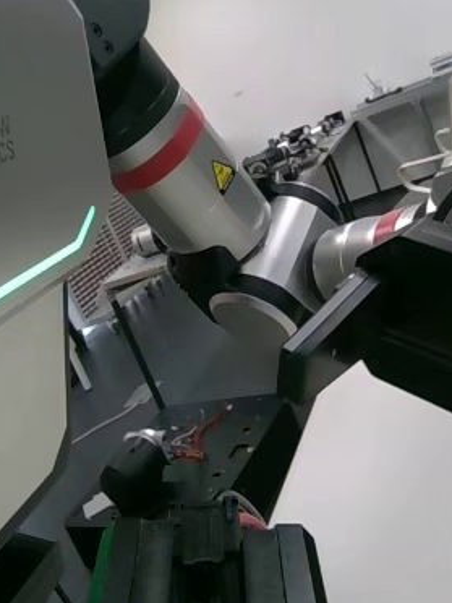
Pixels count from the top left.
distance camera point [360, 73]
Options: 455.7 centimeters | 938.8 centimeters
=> 455.7 centimeters
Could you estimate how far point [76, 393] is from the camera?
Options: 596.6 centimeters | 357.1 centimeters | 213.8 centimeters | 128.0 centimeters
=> 357.1 centimeters
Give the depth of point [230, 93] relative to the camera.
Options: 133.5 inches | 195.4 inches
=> 195.4 inches
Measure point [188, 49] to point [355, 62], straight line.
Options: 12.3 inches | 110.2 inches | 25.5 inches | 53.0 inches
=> 53.0 inches
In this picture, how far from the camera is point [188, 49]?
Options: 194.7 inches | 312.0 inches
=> 194.7 inches
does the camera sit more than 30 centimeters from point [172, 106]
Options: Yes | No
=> Yes
